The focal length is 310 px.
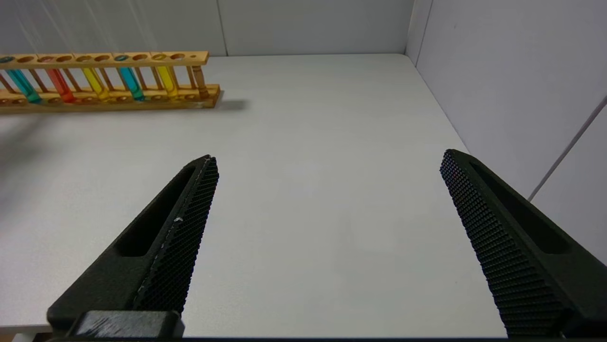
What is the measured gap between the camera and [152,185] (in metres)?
0.36

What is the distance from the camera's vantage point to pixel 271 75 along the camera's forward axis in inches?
24.47

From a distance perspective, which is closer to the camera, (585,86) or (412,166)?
(585,86)

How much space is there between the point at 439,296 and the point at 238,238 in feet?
0.60

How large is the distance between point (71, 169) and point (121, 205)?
0.11 meters

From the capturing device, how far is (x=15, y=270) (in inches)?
10.60

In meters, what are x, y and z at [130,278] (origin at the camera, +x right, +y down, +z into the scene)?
(-0.036, 0.021, 0.062)

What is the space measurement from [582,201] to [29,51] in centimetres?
99.2

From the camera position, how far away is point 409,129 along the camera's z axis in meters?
0.46

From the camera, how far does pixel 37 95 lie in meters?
0.51

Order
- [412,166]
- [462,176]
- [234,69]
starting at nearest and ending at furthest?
1. [462,176]
2. [412,166]
3. [234,69]

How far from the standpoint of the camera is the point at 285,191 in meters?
0.35

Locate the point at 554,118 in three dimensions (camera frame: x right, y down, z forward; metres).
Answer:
(0.231, -0.052, 0.284)

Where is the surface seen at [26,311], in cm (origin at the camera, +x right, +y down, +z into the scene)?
(-21.7, 10.6, 23.9)

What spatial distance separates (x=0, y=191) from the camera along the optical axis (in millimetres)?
355

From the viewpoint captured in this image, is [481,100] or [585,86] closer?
[585,86]

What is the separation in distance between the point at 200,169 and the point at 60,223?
306 millimetres

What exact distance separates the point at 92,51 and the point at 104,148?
41.1cm

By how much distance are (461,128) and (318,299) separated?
345 millimetres

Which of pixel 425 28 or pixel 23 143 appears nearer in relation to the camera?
pixel 23 143

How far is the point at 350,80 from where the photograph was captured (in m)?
0.60

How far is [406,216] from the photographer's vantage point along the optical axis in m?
0.32

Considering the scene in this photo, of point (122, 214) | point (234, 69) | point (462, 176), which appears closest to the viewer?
point (462, 176)
